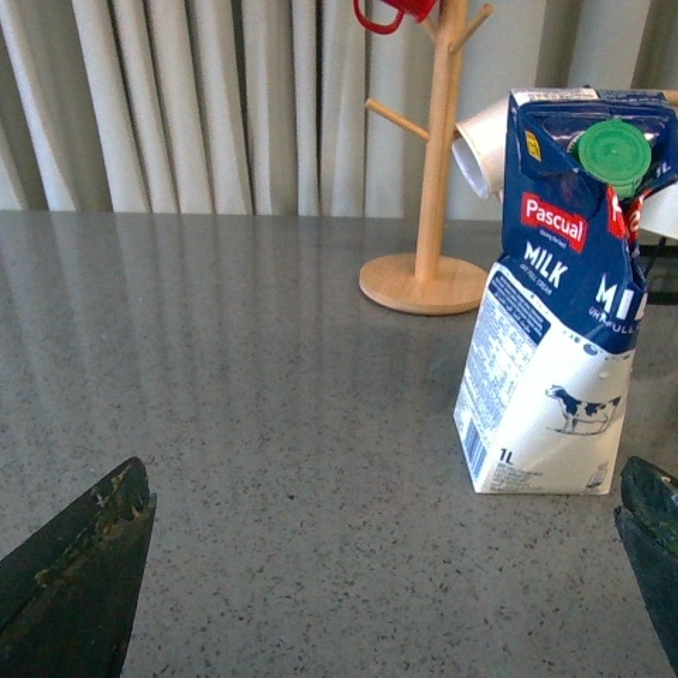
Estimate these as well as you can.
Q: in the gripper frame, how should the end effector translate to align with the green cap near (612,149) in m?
right by 0.109 m, then up by 0.025 m

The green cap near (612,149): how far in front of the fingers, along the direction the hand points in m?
roughly 0.161 m

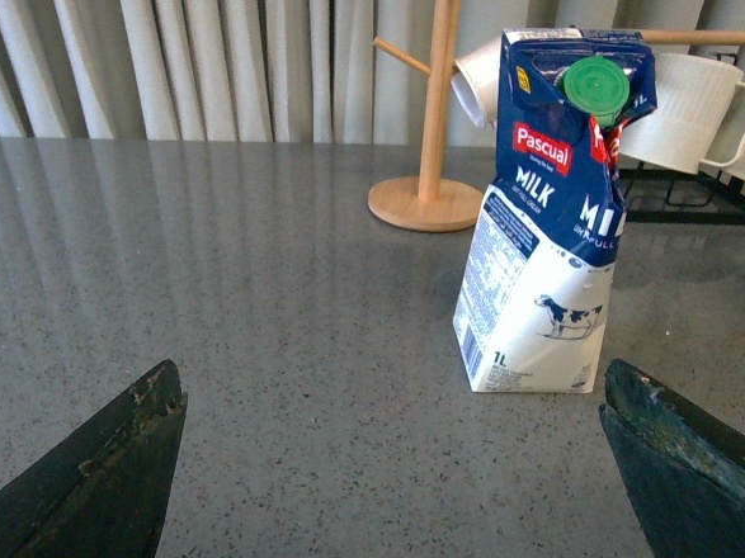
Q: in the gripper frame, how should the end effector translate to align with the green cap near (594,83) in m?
right by 0.108 m, then up by 0.025 m

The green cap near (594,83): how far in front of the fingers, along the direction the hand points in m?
roughly 0.162 m

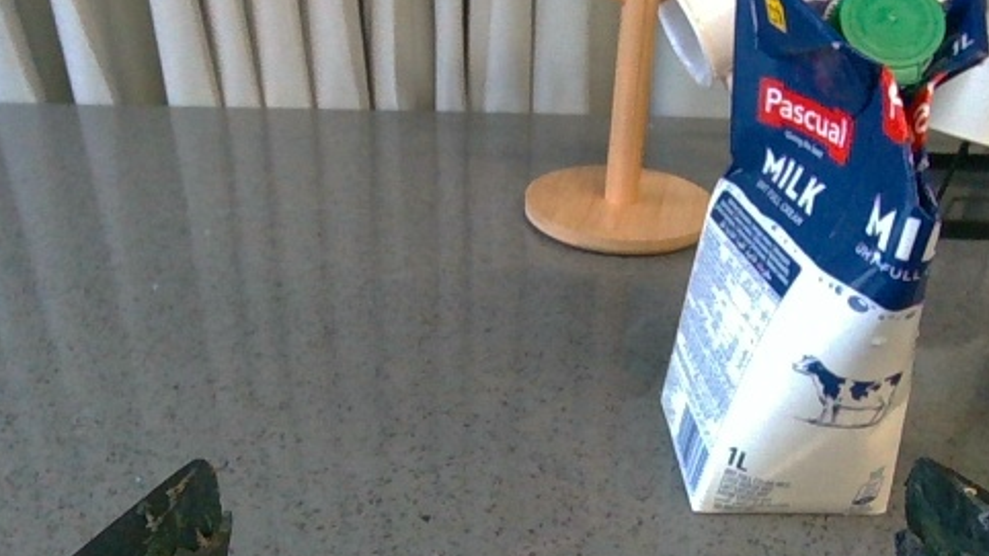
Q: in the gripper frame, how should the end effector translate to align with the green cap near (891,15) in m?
right by 0.109 m, then up by 0.024 m

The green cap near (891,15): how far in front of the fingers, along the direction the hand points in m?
roughly 0.162 m

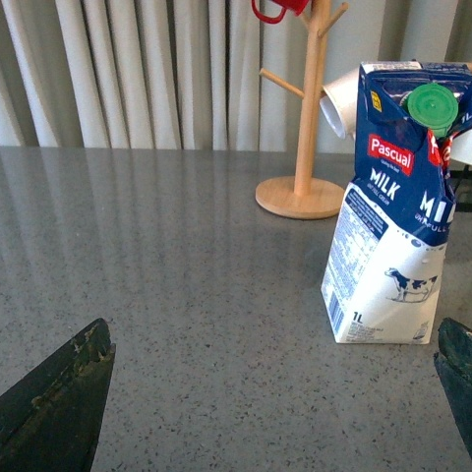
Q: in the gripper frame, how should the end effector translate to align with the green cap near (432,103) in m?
right by 0.109 m, then up by 0.025 m

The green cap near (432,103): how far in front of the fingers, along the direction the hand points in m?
roughly 0.162 m

